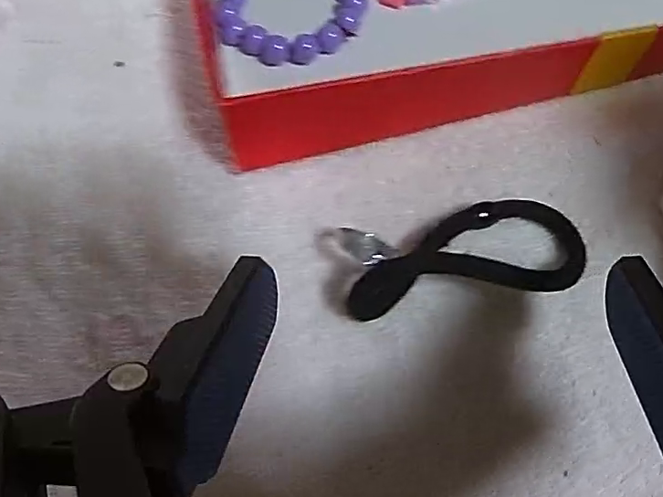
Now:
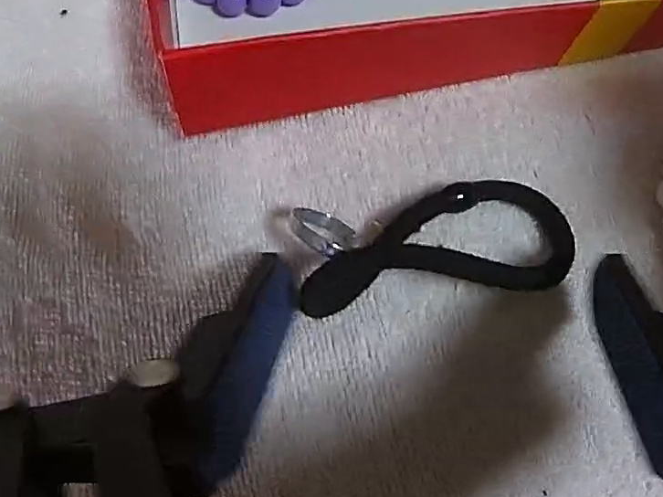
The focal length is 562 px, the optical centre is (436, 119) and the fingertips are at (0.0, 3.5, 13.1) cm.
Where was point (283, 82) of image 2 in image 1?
[326, 122]
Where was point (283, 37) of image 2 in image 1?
[324, 84]
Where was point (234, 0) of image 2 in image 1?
[277, 50]
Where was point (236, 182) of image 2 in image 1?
[288, 209]
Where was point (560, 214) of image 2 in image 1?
[573, 227]
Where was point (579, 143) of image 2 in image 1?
[589, 163]
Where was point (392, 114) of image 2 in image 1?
[423, 146]
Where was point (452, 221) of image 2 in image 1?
[476, 236]
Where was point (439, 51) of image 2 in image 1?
[462, 89]
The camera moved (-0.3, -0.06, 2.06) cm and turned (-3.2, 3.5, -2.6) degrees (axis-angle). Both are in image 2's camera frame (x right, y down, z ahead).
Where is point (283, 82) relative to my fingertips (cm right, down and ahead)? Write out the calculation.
Match in image 1: (326, 122)
Lens distortion: small
Without the rotation = (326, 122) rotated by (3.2, -3.5, 2.6) degrees = (290, 85)
Disparity in x = 290 − 283 = 7 px, too small to triangulate
Estimated depth ≈ 13.2 cm
Right of the camera = (x − centre x) × depth / focal length = (283 − 436) × 13.2 / 562 = -3.6 cm
Down from the camera = (y − centre y) × depth / focal length = (82 − 119) × 13.2 / 562 = -0.9 cm
Offset = (right, down, depth) − fingertips = (-3.6, -0.9, 13.2) − (0.0, 3.5, 13.1) = (-3.6, -4.4, 0.1) cm
Would closing now pinch that exact spot? no
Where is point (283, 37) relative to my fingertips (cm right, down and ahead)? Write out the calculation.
Match in image 1: (324, 84)
Lens distortion: small
Without the rotation = (324, 84) rotated by (3.2, -3.5, 2.6) degrees = (290, 46)
Disparity in y = 46 − 37 = 9 px, too small to triangulate
Estimated depth ≈ 11.9 cm
Right of the camera ≈ -3.4 cm
Down from the camera ≈ -1.8 cm
Offset = (right, down, depth) − fingertips = (-3.4, -1.8, 11.9) − (0.0, 3.5, 13.1) = (-3.4, -5.3, -1.2) cm
Would closing now pinch that exact spot? no
